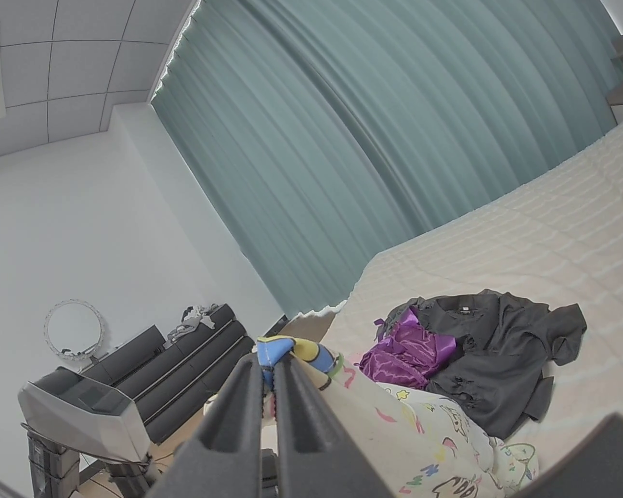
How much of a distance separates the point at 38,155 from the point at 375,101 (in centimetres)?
305.4

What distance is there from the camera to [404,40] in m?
1.094

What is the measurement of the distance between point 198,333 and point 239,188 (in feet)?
4.275

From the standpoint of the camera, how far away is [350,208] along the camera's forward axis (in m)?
1.728

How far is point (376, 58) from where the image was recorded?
1206 mm

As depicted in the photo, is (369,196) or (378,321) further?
(369,196)

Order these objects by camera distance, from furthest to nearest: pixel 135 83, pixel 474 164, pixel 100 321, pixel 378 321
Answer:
pixel 135 83
pixel 100 321
pixel 474 164
pixel 378 321

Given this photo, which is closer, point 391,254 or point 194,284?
point 391,254

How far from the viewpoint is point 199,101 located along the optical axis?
73.84 inches

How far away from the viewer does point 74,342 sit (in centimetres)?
134.4

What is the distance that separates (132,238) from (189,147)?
3.564ft

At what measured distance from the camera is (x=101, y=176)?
190.2 centimetres

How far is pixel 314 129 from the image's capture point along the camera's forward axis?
158.2 centimetres

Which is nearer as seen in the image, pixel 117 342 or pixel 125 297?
pixel 117 342

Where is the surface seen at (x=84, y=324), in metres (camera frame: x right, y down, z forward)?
(-1.775, 0.665, 1.452)

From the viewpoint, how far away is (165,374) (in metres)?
1.548

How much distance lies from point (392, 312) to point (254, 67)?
182.0cm

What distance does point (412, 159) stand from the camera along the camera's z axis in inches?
55.08

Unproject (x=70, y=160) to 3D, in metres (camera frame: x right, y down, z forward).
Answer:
(-2.402, -0.865, 1.679)

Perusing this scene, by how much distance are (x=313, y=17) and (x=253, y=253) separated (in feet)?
6.611

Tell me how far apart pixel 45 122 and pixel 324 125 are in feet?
8.414

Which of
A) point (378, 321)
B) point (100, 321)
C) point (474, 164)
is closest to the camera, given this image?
point (378, 321)

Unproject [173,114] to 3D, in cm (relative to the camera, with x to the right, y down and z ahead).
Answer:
(-138.5, -138.9, 208.7)
